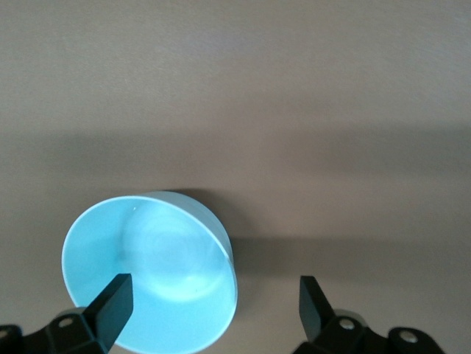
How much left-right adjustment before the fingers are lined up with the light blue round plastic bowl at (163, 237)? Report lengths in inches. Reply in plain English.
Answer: In the left-right direction, the light blue round plastic bowl at (163, 237) is displaced from the claw by 1.8 in left.
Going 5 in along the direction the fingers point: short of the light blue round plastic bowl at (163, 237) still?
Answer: no
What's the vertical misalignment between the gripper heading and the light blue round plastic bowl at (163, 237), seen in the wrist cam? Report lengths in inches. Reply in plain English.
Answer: The tool-frame vertical offset from the gripper line to the light blue round plastic bowl at (163, 237) comes out to 0.3 in up.
